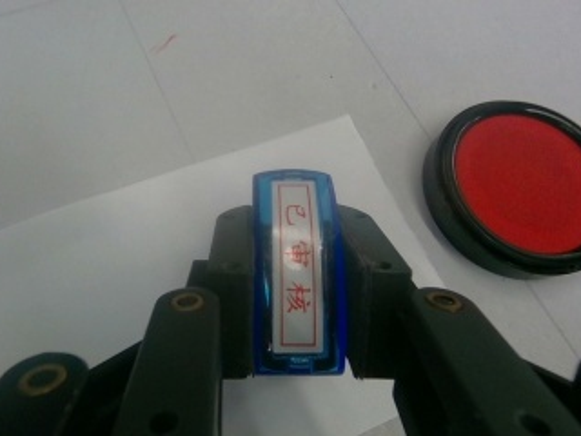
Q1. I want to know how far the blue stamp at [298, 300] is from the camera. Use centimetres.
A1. 8.6 centimetres.

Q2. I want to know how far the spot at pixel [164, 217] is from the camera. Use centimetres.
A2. 13.9 centimetres.

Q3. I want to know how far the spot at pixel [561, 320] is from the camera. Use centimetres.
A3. 14.8 centimetres.

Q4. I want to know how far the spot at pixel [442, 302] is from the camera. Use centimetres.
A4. 7.3 centimetres.

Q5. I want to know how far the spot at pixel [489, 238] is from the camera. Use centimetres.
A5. 14.0 centimetres.

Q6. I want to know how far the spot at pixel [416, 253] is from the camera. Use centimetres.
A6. 14.8 centimetres.

